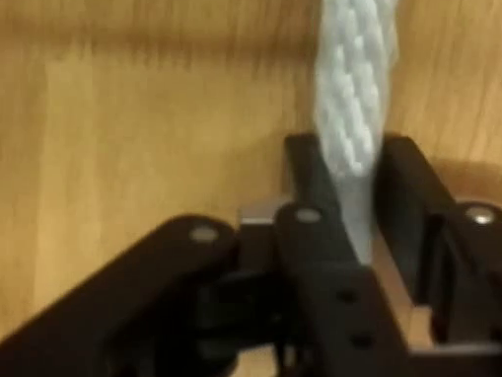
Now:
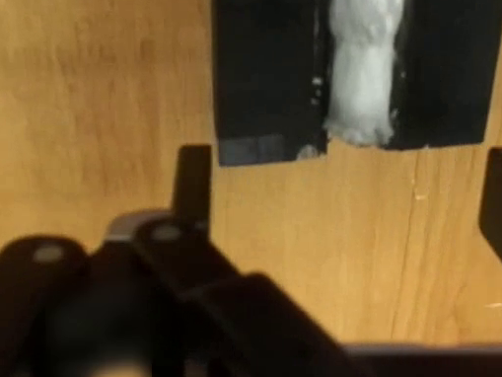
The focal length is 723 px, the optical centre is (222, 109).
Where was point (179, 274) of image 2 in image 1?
on the gripper
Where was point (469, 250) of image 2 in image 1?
out of view
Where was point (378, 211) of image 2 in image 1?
out of view
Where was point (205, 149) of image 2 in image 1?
on the gripper
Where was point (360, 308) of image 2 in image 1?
out of view
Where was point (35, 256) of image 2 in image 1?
on the gripper
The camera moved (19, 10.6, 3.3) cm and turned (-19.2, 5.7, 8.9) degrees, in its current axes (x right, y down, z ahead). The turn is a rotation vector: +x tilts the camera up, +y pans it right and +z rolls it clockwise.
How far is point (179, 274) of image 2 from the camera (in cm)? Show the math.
Same point in image 1: it moves with the camera, so can't triangulate
Estimated depth ≈ 10.8 cm
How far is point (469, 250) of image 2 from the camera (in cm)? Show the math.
Same point in image 1: out of view, so can't triangulate
Estimated depth ≈ 27.6 cm
